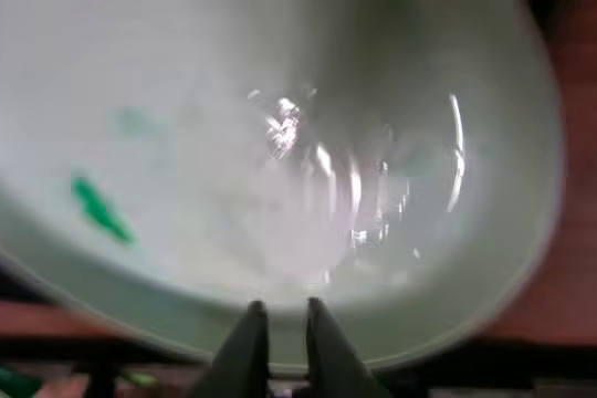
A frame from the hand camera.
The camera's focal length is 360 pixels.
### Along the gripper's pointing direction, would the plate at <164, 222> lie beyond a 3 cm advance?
Yes

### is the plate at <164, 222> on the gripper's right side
No

